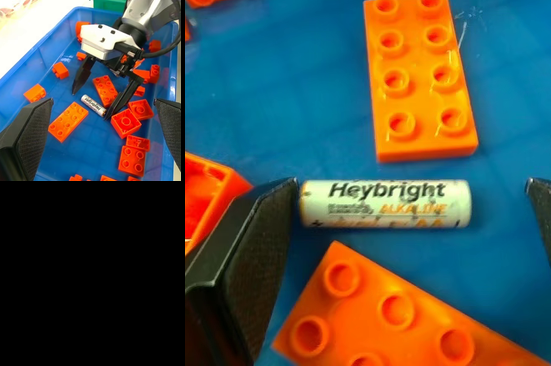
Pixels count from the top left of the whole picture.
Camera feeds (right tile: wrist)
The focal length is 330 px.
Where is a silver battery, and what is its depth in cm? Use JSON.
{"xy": [385, 202], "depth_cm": 9.4}
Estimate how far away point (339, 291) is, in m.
0.086
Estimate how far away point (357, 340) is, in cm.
8.2
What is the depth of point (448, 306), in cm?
8.5
